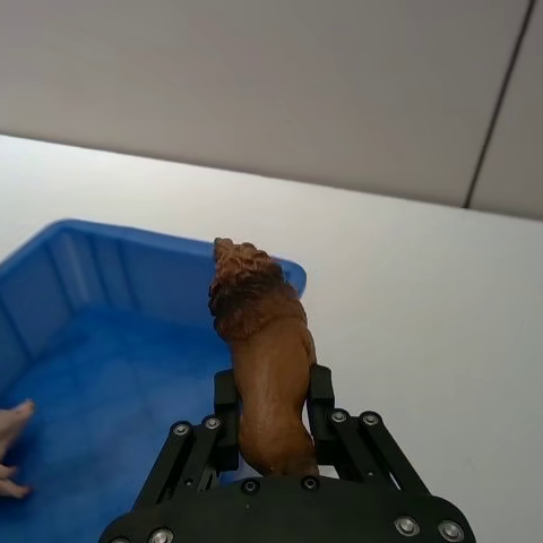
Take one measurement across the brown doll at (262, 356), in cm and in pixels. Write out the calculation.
True span ≈ 3.0 cm
Endpoints: (233, 363), (314, 346)
Span in the image = √((314 - 233)² + (363 - 346)²) = 83 px
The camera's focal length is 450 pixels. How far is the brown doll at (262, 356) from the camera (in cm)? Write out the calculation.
Distance from the camera = focal length · true span / span in the image = 450 · 3.0 / 83 = 16.3 cm
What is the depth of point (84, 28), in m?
0.496
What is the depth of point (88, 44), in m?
0.506
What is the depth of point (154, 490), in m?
0.120
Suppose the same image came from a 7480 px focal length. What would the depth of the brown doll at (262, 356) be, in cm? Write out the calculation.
Distance from the camera = focal length · true span / span in the image = 7480 · 3.0 / 83 = 270.4 cm
